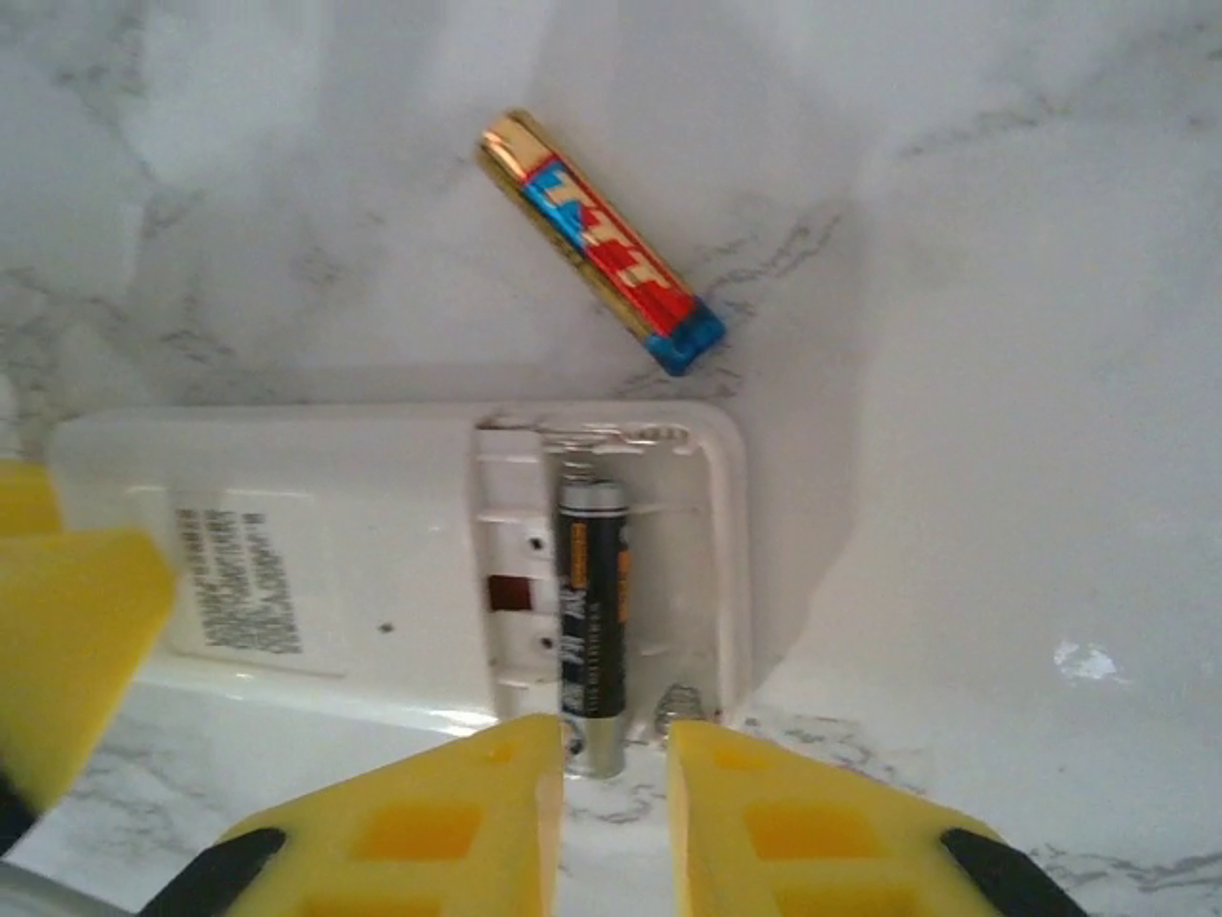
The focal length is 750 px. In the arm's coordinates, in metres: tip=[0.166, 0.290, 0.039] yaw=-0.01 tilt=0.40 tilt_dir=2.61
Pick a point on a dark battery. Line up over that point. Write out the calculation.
Dark battery: at (594, 612)
Going straight down, the gripper lands at: (661, 681)
Offset right in the image ≈ -0.009 m
Offset up in the image ≈ 0.012 m
Image right, in the arm's axes = (cos(yaw), sin(yaw)) = (cos(-0.01), sin(-0.01)) = (1.000, -0.010)
Image up, in the arm's axes = (-sin(yaw), cos(yaw)) = (0.010, 1.000)
Move = offset right × image right + offset up × image up = -0.009 × (1.000, -0.010) + 0.012 × (0.010, 1.000) = (-0.009, 0.012) m
Target = tip + move = (0.166, 0.290) + (-0.009, 0.012) = (0.157, 0.302) m
Distance to move = √((-0.009)² + 0.012²) = 0.015 m
Lined up before moving (within 0.02 m)? 0.015 < 0.02, so yes
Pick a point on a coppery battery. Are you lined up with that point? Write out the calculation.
Coppery battery: at (596, 237)
Going straight down, the gripper lands at: (661, 681)
Offset right in the image ≈ -0.011 m
Offset up in the image ≈ 0.063 m
Image right, in the arm's axes = (cos(yaw), sin(yaw)) = (cos(-0.01), sin(-0.01)) = (1.000, -0.010)
Image up, in the arm's axes = (-sin(yaw), cos(yaw)) = (0.010, 1.000)
Move = offset right × image right + offset up × image up = -0.011 × (1.000, -0.010) + 0.063 × (0.010, 1.000) = (-0.010, 0.063) m
Target = tip + move = (0.166, 0.290) + (-0.010, 0.063) = (0.156, 0.353) m
Distance to move = √((-0.010)² + 0.063²) = 0.064 m
Lined up (within 0.02 m)? 0.064 ≥ 0.02, so no
